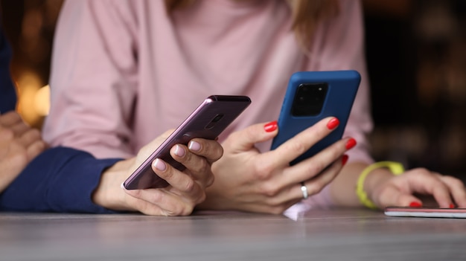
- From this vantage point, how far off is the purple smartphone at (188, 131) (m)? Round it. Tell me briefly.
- Its depth is about 0.93 m.
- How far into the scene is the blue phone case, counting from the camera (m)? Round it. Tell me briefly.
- That's 1.04 m.
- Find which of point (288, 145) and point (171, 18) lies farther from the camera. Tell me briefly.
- Point (171, 18) is the more distant one.
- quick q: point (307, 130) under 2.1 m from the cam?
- yes
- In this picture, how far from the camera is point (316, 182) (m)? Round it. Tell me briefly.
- Somewhere near 1.10 m.
